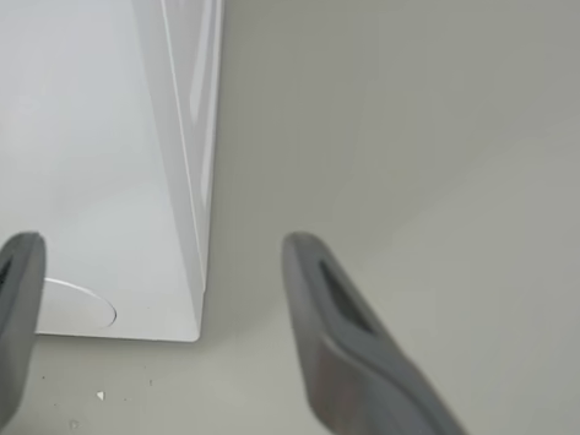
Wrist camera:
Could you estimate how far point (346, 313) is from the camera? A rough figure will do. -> It's about 96 mm away.
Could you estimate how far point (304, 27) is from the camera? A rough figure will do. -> It's about 728 mm away.
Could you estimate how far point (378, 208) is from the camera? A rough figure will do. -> It's about 586 mm away.
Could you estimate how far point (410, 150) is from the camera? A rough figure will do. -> It's about 626 mm away.
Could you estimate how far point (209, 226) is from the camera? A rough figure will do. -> It's about 560 mm away.
